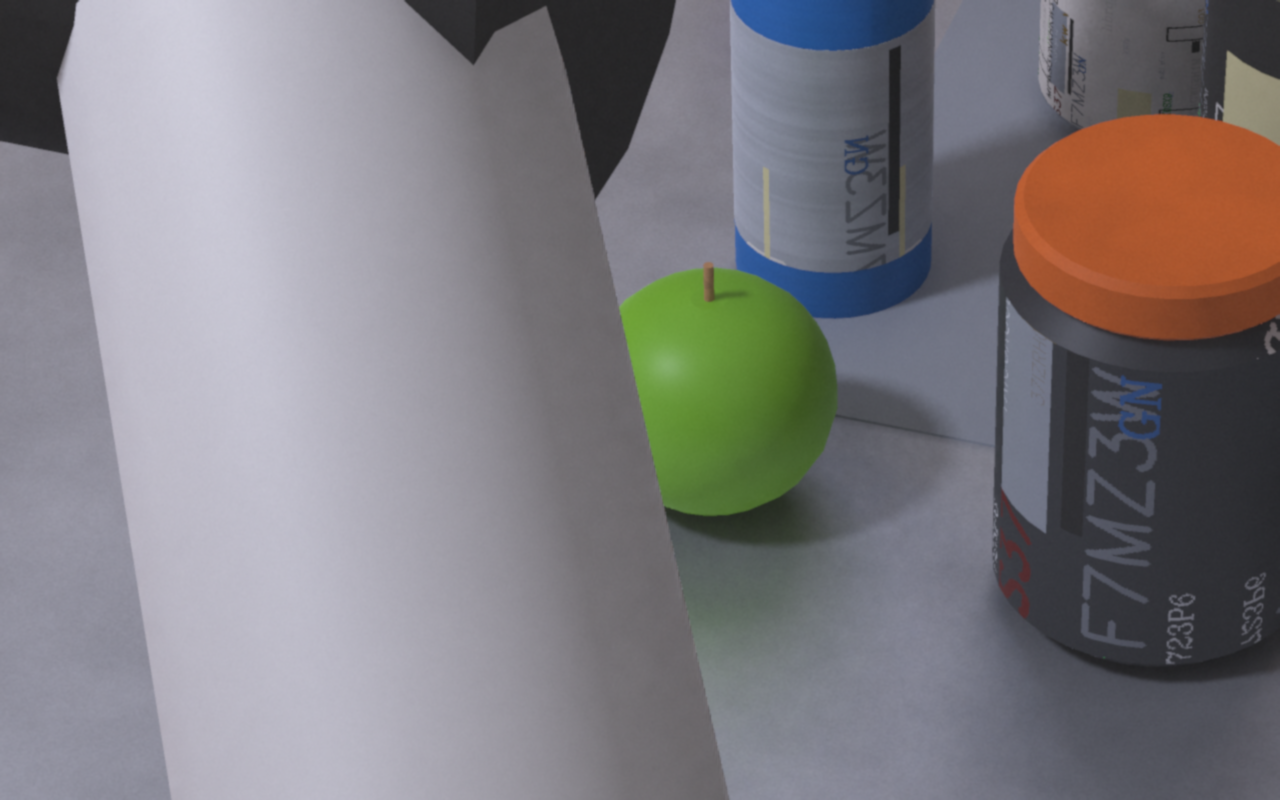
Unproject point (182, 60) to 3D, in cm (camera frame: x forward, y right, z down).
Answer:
(58.2, -5.9, -4.4)

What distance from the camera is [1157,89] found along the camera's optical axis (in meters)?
1.21

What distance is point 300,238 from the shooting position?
564 millimetres

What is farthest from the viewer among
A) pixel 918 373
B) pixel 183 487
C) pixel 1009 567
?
pixel 918 373

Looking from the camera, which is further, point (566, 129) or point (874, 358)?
point (874, 358)

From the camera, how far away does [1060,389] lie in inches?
39.97

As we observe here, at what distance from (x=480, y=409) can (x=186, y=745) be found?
0.06 meters

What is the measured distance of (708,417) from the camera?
3.523 ft

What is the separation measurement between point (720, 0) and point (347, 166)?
2.391 ft

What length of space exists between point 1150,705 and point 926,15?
0.19 m

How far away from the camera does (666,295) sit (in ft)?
3.58

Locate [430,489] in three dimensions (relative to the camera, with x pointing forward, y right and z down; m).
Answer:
(0.547, -0.025, 0.011)

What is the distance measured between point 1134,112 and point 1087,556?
20.9 cm

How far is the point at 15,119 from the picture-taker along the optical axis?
2.058ft

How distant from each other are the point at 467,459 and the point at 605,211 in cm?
66.5

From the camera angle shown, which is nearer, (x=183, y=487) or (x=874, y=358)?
(x=183, y=487)

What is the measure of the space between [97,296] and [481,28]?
0.203ft

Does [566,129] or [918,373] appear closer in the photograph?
[566,129]

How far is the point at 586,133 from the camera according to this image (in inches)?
24.94

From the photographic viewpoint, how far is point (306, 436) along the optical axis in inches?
21.74

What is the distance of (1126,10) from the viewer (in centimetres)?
119.4

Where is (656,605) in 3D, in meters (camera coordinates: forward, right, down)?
(0.557, 0.002, 0.025)

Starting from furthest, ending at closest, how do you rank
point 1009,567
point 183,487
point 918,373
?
point 918,373, point 1009,567, point 183,487
